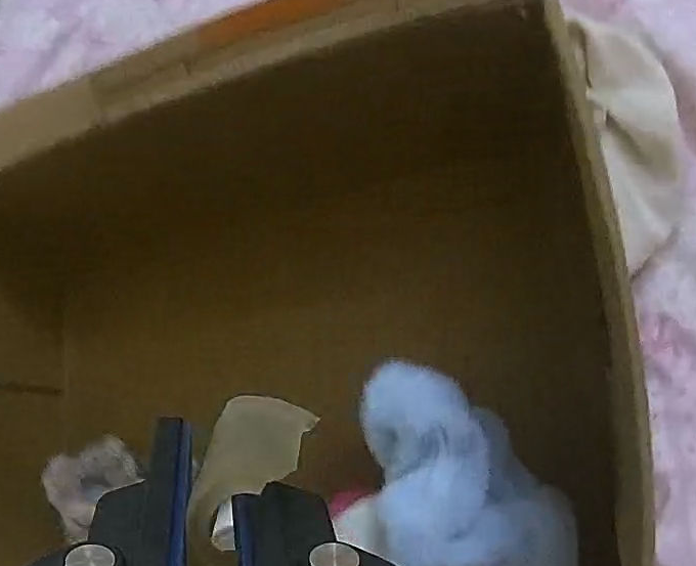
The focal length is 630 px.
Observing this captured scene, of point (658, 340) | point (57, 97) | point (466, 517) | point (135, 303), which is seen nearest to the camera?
point (466, 517)

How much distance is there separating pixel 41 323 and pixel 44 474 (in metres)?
0.08

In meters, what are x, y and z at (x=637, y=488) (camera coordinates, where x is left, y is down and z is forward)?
(-0.074, 0.050, 0.140)

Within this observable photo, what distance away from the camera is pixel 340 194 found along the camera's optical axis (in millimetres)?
284

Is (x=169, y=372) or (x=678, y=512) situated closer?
(x=678, y=512)

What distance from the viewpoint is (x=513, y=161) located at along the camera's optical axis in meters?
0.26

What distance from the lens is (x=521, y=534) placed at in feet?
0.59

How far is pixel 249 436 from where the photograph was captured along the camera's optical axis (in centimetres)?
11.7

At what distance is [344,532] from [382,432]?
36 mm

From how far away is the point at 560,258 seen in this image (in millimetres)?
242

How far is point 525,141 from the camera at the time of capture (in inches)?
9.66

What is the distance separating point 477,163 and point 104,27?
441 millimetres

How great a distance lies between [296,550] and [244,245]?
0.22 metres

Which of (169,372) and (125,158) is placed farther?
(169,372)

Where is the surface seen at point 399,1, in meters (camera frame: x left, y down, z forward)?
(-0.035, -0.158, 0.333)

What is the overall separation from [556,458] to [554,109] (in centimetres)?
12.8

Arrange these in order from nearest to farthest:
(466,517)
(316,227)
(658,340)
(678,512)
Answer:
(466,517) → (678,512) → (658,340) → (316,227)

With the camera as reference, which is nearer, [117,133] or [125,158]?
[117,133]

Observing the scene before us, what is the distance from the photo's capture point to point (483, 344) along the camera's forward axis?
247 mm

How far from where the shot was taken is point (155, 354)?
0.995ft

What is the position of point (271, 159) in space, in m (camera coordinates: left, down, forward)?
(0.030, -0.050, 0.249)

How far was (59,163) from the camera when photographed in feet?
0.75

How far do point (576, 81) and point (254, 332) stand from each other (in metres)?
0.18
